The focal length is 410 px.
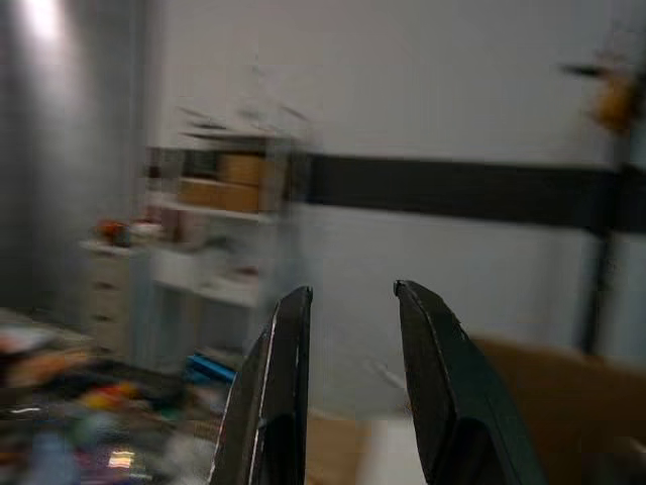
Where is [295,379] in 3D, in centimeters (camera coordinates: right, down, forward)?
(-0.5, 2.5, 7.3)

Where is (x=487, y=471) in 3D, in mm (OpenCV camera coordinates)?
(25, 36, 63)

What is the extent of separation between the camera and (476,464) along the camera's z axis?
65 mm

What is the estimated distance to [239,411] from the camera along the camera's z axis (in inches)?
2.73

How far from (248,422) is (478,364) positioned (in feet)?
0.137

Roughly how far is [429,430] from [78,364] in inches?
39.57

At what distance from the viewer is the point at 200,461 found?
1.969ft

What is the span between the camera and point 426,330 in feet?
0.274

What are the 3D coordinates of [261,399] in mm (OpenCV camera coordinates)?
(-10, 27, 69)

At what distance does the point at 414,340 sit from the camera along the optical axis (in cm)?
9.0

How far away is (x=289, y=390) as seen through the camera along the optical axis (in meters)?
0.070

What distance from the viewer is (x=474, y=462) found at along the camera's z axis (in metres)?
0.065

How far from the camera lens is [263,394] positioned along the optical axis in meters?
0.070

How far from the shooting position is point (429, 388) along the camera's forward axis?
0.078m
